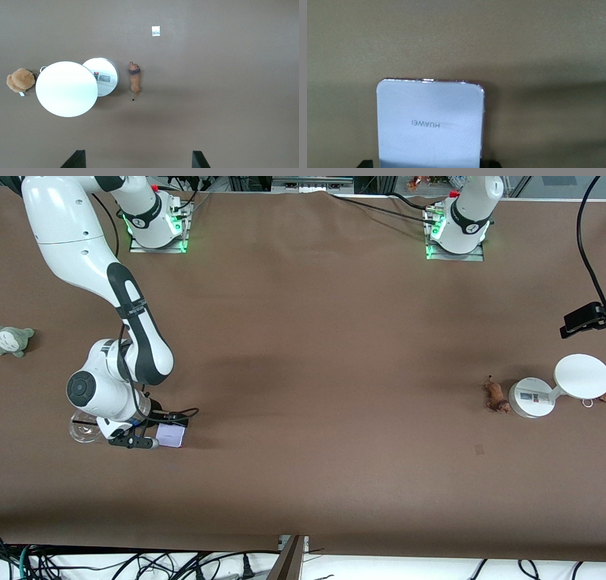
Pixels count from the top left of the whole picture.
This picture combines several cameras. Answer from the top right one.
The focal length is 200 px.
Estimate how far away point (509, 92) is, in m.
0.137
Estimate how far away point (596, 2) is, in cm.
12.0
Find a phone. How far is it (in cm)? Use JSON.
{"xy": [429, 135], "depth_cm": 13.5}
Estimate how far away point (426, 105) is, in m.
0.132
